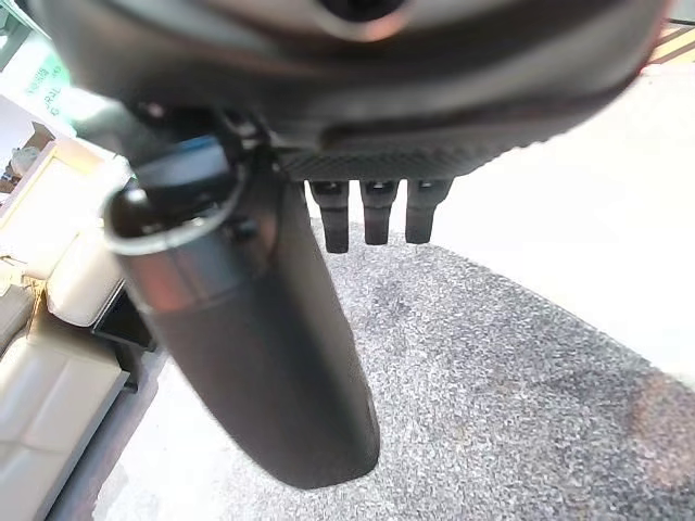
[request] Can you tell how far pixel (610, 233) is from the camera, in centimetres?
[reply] 34.9 centimetres
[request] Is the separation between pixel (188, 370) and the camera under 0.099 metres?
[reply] Yep
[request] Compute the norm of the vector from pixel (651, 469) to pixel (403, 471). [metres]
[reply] 0.223 metres
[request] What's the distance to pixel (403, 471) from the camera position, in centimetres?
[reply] 36.7 centimetres
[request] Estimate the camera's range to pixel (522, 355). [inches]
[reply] 13.5 inches
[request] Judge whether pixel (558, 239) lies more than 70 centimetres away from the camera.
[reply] Nope
